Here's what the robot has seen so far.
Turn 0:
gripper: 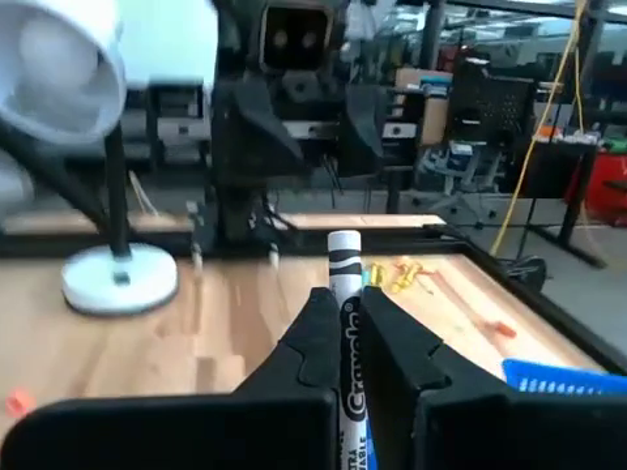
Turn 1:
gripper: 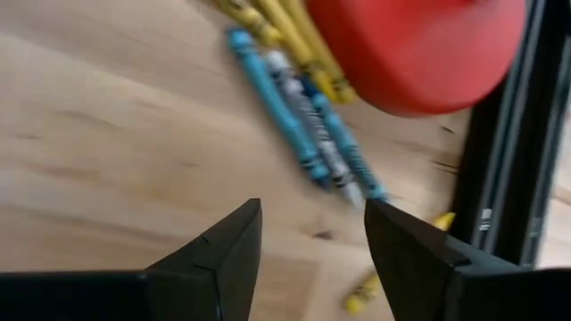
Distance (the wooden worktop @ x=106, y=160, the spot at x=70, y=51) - 4.5 centimetres
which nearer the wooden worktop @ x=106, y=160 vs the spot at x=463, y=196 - the wooden worktop @ x=106, y=160
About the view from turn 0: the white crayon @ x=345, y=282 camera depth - 10.3 centimetres
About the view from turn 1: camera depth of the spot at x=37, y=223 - 10.9 centimetres
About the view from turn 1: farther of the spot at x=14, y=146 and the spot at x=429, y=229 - the spot at x=14, y=146
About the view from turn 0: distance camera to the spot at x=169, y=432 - 3.5 centimetres
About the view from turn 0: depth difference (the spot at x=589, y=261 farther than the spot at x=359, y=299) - 270.2 centimetres
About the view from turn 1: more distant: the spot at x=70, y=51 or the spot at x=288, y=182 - the spot at x=288, y=182
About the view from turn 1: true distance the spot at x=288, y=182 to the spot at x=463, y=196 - 12.6 centimetres
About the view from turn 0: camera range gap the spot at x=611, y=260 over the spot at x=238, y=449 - 281.9 centimetres
